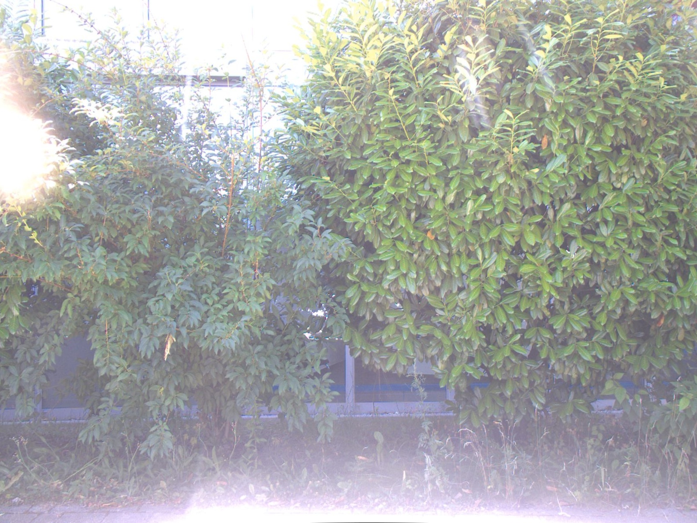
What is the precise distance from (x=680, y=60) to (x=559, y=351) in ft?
6.18

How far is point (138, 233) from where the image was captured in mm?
3986

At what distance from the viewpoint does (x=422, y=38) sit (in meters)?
4.18

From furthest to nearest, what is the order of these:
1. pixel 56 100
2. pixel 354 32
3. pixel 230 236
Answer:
pixel 56 100 → pixel 230 236 → pixel 354 32

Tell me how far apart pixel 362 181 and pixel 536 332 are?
1.44 meters

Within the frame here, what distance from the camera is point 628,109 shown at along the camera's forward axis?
160 inches

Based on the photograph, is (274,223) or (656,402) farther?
(656,402)

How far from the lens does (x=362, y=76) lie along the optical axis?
422 centimetres

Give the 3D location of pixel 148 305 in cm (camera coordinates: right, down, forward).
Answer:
(-116, 25, 411)

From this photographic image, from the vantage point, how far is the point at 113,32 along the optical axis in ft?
15.6

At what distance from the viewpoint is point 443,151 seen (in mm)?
3982

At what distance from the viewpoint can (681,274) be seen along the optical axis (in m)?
4.51

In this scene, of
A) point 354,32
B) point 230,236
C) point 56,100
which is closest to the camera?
point 354,32

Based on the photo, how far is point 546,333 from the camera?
14.4ft

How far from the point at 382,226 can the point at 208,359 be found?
130 centimetres

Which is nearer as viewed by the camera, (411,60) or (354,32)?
(354,32)

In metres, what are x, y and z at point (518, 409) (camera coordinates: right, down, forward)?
(1.13, 0.94, 4.68)

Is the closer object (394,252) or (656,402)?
(394,252)

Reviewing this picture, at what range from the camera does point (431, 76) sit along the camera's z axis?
4174 mm

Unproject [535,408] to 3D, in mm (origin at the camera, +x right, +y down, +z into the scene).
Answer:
(1323, 989, 4949)

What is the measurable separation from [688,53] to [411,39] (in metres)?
1.87

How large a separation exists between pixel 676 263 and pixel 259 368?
2.72 meters

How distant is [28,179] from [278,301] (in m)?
1.49
